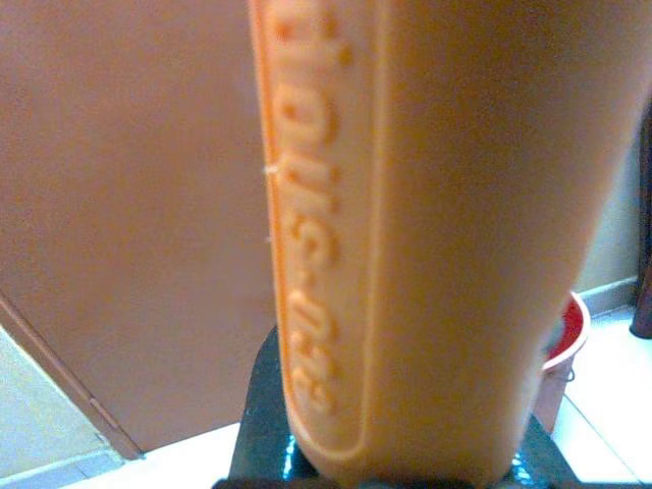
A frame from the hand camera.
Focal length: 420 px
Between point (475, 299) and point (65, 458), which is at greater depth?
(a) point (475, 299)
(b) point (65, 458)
b
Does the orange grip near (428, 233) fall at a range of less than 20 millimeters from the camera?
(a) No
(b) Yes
a
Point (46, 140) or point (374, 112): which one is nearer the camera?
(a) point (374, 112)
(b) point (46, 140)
a
